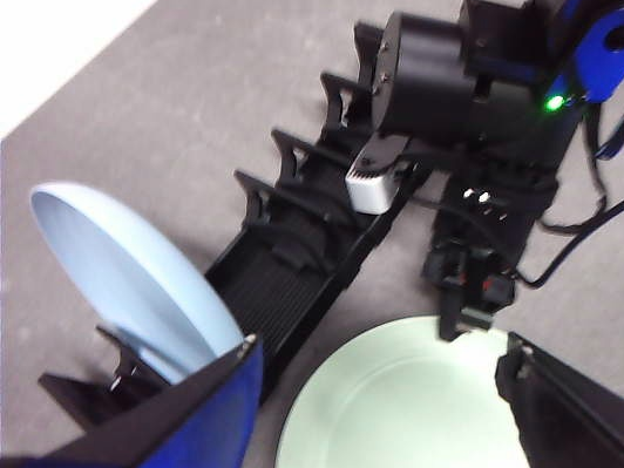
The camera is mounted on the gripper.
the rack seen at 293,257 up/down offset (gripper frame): Down by 10.3cm.
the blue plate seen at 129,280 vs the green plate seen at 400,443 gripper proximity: The green plate.
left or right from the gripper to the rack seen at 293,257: Left.
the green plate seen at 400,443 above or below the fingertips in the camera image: Below.
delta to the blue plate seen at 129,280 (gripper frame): Left by 19.7cm, down by 9.9cm and forward by 26.3cm.
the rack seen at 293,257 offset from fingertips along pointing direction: 32.0cm.
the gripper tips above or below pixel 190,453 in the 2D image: Above.
